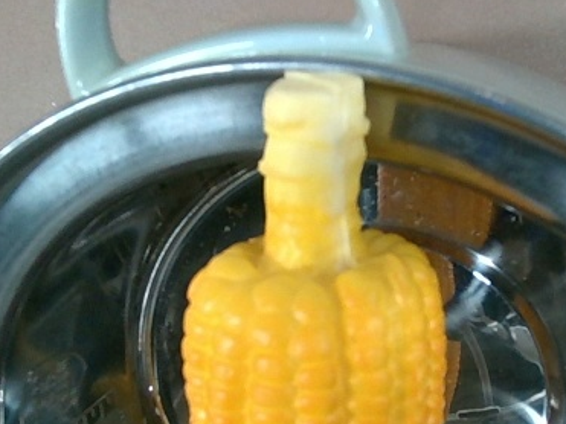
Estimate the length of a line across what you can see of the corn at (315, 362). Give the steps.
Real size ≈ 4.9 cm
Edge pixels: (183, 362), (444, 362)
Apparent size = 444 - 183 = 261 px
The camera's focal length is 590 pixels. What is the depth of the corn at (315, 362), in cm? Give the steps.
Distance = focal length * real size / apparent size = 590 * 4.9 / 261 = 11.1 cm
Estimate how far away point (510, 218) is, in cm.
16.5
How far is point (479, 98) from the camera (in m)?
0.10
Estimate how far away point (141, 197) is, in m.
0.15
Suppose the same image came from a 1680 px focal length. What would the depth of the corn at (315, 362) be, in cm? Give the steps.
Distance = focal length * real size / apparent size = 1680 * 4.9 / 261 = 31.5 cm
